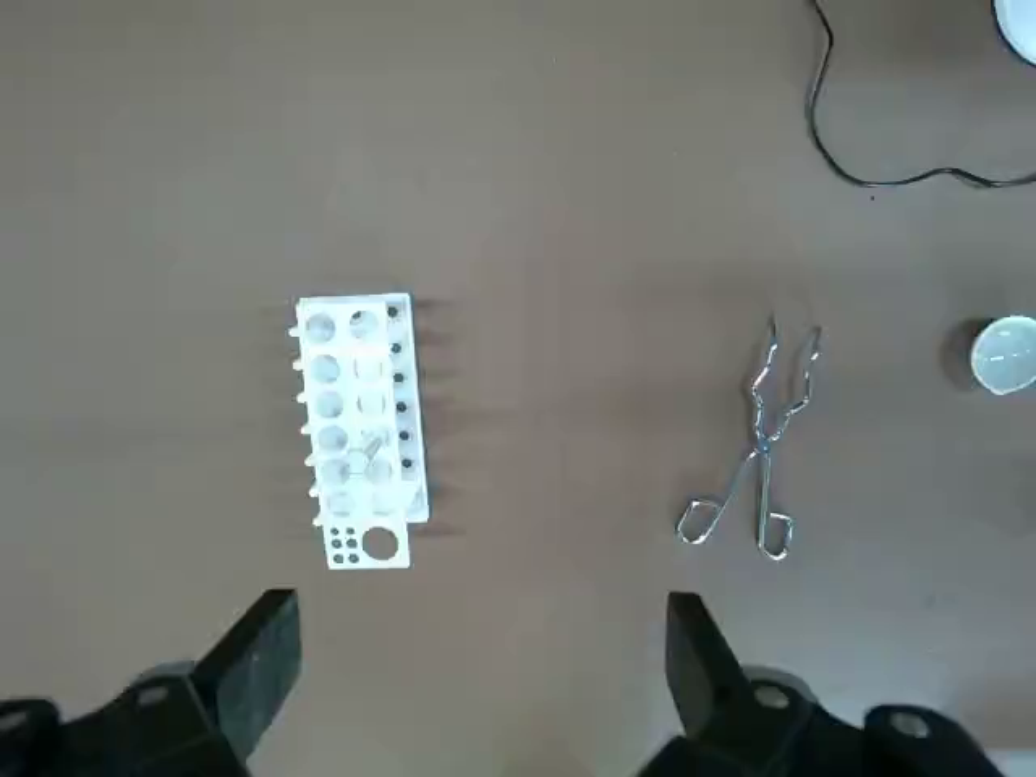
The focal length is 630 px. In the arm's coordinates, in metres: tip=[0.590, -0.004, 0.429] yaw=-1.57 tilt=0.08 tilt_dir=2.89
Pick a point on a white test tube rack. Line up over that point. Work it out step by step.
White test tube rack: pixel (360, 429)
Spot straight below the gripper: (529, 356)
Gap right in the image ≈ -0.133 m
Gap up in the image ≈ -0.045 m
Image right, in the arm's axes = (cos(yaw), sin(yaw)) = (cos(-1.57), sin(-1.57)) = (0.001, -1.000)
Image up, in the arm's axes = (-sin(yaw), cos(yaw)) = (1.000, 0.001)
Move = gap right × image right + gap up × image up = -0.133 × (0.001, -1.000) + (-0.045) × (1.000, 0.001) = (-0.045, 0.133) m
Target = tip + move = (0.590, -0.004) + (-0.045, 0.133) = (0.545, 0.129) m
Length of the move = √((-0.045)² + 0.133²) = 0.140 m
Lined up before moving (within 0.02 m)? 0.140 ≥ 0.02, so no
